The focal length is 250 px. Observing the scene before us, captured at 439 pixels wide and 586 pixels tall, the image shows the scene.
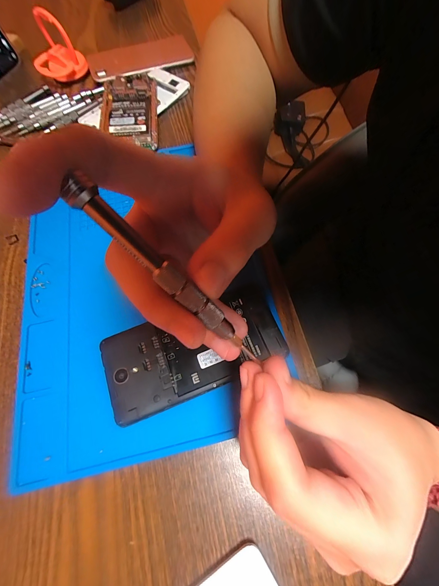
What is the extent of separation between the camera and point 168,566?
16.5 cm

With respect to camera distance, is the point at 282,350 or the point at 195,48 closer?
the point at 282,350

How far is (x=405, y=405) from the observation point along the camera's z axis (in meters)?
0.364

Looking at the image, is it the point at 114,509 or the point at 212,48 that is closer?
the point at 114,509

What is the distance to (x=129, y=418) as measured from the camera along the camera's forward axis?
7.57 inches

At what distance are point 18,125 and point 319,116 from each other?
74.6 cm

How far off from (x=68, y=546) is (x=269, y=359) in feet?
0.645

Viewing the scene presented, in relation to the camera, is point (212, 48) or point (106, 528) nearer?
point (106, 528)

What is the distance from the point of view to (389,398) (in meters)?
0.385

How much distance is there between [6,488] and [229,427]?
171 millimetres

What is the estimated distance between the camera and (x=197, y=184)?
128 mm

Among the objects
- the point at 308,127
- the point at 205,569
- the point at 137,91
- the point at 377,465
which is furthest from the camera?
the point at 308,127

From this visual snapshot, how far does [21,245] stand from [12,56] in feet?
1.152

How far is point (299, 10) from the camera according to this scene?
8.03 inches

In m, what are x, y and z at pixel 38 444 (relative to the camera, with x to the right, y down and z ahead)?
(-0.141, 0.117, 0.194)

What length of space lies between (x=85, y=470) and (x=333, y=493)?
0.176 m

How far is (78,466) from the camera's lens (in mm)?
186

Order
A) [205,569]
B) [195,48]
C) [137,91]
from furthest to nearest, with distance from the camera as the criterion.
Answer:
[195,48], [137,91], [205,569]

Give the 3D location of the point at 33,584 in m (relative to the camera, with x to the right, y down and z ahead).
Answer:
(-0.123, 0.192, 0.166)

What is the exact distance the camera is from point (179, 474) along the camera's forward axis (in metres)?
0.184

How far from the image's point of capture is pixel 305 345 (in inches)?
8.48

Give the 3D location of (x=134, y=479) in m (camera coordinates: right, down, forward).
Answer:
(-0.063, 0.138, 0.185)

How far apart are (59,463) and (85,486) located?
26mm
